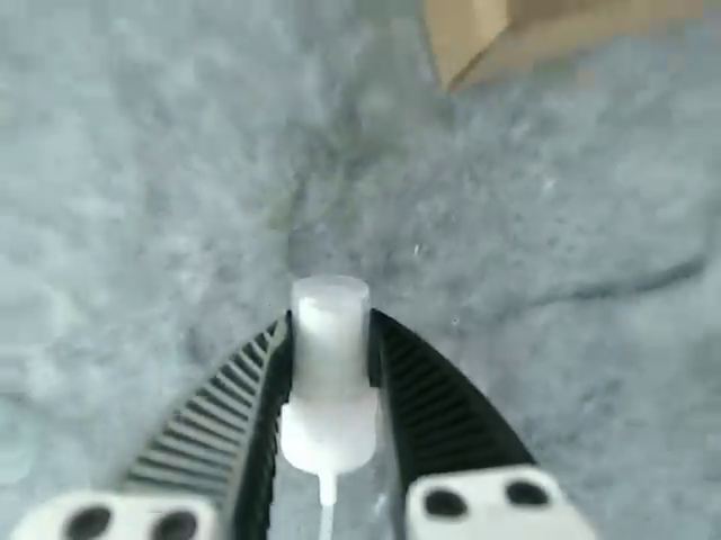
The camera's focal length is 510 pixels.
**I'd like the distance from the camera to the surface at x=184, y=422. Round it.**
Approximately 4 inches.

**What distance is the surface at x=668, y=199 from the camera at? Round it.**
I'd estimate 6 inches.

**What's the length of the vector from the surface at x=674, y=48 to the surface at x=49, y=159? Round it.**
7 inches

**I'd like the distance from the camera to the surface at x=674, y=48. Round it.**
Roughly 6 inches from the viewpoint.

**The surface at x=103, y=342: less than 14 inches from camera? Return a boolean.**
True

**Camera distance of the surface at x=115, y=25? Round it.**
Close to 5 inches.

